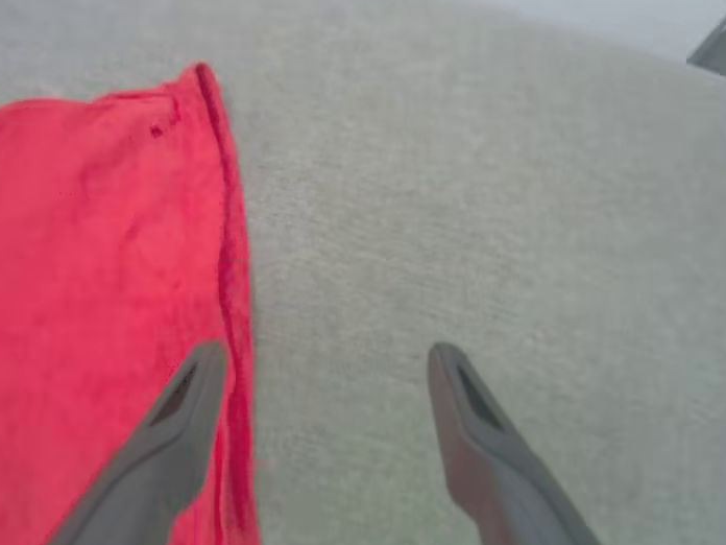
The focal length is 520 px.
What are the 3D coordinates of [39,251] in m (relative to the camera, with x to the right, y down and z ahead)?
(-0.123, -0.008, 0.186)

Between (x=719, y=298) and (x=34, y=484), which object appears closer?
(x=34, y=484)

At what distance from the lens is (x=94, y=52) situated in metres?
0.226

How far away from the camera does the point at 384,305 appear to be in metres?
0.202

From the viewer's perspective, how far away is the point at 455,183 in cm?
22.9

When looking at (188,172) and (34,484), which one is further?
(188,172)

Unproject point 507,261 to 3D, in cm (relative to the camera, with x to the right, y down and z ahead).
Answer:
(5.9, -0.4, 21.9)

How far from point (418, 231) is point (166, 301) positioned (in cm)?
10.4

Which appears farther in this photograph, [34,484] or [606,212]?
[606,212]

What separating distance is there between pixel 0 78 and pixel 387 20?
0.613ft

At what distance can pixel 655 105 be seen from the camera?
0.276 meters

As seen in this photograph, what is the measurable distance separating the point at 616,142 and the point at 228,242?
0.192m

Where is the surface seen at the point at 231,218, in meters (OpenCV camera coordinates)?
(-0.052, -0.021, 0.201)

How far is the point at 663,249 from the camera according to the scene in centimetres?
23.8

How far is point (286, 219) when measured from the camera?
0.682ft

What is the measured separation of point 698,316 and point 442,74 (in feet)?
0.514

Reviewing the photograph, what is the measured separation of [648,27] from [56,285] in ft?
1.500

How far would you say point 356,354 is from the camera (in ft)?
0.637

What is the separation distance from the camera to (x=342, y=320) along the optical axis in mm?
198

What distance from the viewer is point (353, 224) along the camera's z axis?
0.212 metres

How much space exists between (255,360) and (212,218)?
0.193ft
